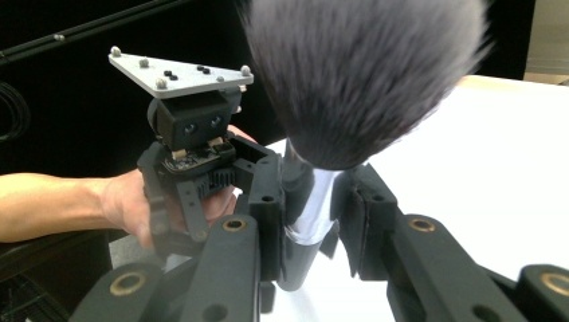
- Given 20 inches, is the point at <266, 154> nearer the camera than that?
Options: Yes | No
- Yes
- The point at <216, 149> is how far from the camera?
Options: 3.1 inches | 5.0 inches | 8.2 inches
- 8.2 inches
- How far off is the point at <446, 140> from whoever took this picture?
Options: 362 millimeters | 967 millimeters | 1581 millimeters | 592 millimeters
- 362 millimeters
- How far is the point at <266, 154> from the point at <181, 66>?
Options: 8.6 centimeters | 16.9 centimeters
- 8.6 centimeters
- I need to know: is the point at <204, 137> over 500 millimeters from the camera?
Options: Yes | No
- No
